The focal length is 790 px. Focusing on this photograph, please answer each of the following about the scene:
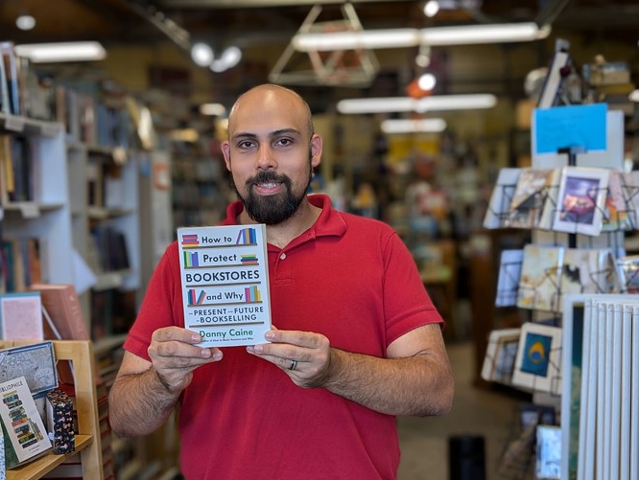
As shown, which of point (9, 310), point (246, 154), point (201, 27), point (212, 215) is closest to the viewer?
point (246, 154)

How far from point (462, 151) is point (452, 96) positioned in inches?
100

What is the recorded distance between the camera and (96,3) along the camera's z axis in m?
9.41

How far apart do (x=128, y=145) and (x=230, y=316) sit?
3931 mm

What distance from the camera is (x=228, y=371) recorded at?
2014mm

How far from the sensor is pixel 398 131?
1558 cm

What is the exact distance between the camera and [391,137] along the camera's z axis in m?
15.8

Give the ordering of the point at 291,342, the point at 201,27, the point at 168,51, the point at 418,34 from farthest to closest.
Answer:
1. the point at 168,51
2. the point at 201,27
3. the point at 418,34
4. the point at 291,342

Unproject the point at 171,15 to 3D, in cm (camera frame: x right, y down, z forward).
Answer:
(-171, -259, 899)

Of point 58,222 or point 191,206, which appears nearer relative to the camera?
point 58,222

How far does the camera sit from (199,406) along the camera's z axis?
2.04 meters

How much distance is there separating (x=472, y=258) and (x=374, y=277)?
6.60 m

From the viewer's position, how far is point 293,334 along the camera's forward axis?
5.49 feet

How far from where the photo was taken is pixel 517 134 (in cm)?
1213

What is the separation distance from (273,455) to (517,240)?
18.7 feet

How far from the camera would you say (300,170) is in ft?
6.62

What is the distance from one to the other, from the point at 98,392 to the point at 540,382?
1.67 metres

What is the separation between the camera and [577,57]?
38.6 feet

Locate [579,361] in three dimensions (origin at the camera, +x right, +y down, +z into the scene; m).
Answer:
(0.88, 0.41, 2.70)

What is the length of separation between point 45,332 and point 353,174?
10.5 m

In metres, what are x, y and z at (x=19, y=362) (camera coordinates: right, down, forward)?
(-0.82, 0.34, 2.14)

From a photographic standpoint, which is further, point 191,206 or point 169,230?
point 191,206

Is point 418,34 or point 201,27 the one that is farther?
point 201,27
